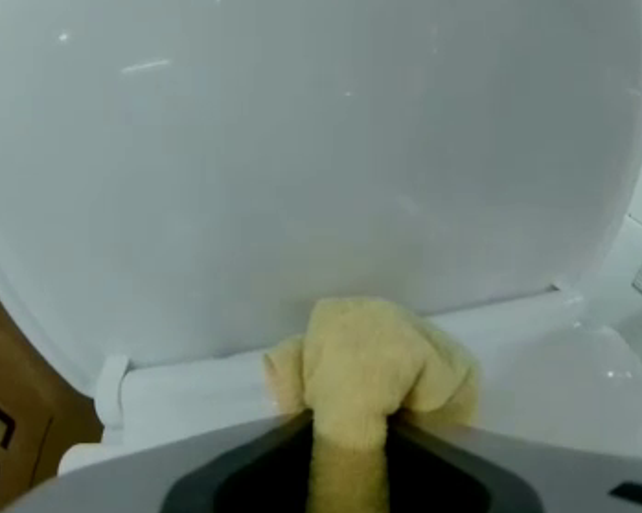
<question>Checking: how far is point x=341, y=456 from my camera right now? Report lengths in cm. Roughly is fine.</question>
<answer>8 centimeters.</answer>
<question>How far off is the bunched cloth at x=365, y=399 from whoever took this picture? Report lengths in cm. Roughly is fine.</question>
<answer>9 centimeters.</answer>
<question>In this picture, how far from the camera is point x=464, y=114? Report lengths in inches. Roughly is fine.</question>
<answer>4 inches.</answer>
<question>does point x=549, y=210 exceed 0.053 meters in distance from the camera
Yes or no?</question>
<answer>Yes.</answer>
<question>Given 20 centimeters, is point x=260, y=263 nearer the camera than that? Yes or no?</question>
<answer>Yes.</answer>
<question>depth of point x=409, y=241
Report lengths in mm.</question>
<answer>119 millimeters.</answer>
